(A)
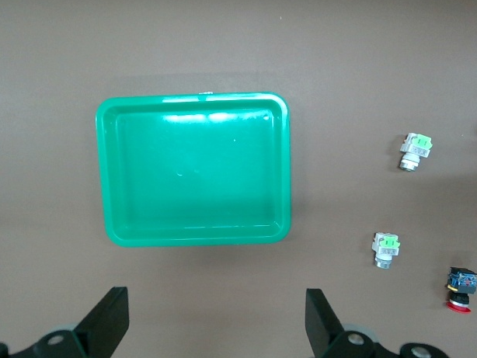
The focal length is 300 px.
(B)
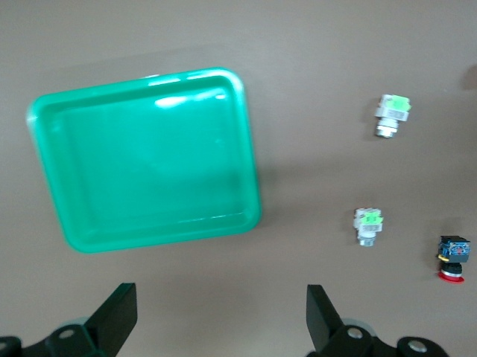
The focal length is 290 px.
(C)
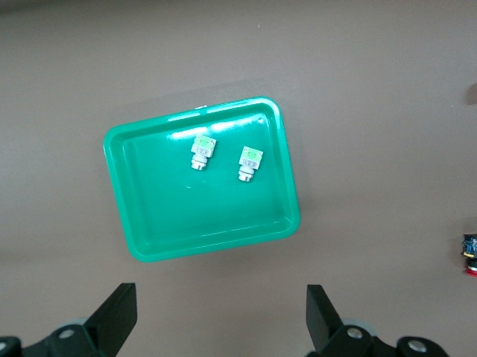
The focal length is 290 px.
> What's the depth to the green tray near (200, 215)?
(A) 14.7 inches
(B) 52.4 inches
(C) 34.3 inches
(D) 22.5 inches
(D) 22.5 inches
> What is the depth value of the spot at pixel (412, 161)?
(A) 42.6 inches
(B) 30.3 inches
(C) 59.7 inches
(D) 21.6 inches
(D) 21.6 inches
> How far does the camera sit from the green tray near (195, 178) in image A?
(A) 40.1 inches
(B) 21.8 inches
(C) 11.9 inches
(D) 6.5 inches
(B) 21.8 inches
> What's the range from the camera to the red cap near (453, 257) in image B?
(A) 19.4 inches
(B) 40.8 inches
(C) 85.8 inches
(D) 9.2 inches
(A) 19.4 inches
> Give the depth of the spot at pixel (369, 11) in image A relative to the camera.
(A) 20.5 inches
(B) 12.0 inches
(A) 20.5 inches
